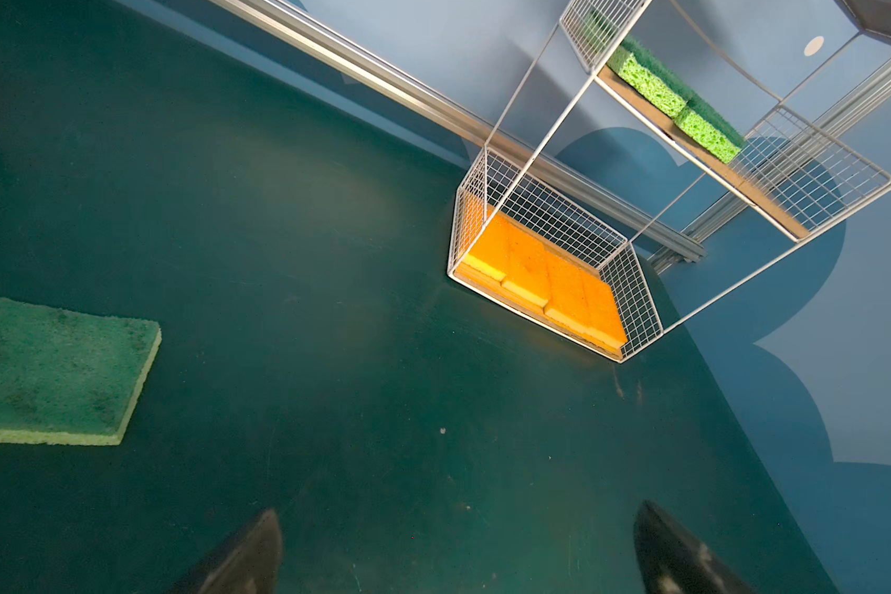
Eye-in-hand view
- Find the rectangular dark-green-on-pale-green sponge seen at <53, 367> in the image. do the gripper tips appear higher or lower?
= lower
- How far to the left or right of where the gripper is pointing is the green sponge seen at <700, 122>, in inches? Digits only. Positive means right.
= 8.0
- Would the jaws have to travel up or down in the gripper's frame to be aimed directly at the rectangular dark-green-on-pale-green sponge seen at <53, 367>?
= down
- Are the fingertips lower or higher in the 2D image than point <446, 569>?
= higher
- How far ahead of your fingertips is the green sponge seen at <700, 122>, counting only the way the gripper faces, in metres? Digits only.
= 0.263
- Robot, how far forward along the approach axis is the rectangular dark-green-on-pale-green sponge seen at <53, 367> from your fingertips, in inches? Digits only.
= 3.7
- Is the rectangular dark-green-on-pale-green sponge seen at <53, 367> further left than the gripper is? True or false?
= true
